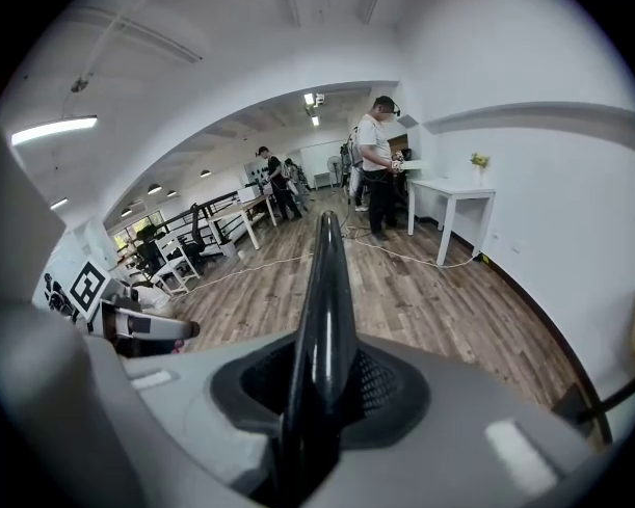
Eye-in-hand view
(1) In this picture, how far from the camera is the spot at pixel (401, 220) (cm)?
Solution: 246.7
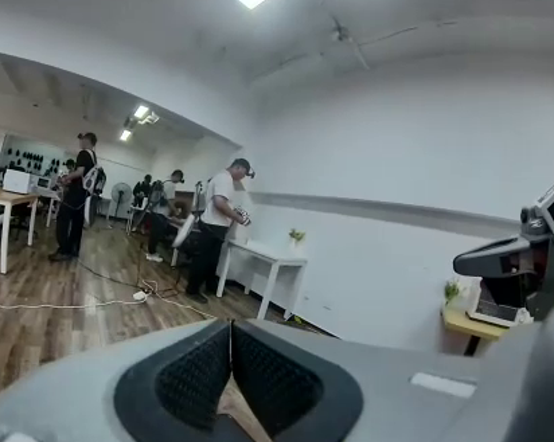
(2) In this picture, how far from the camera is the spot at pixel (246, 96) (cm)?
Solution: 297.0
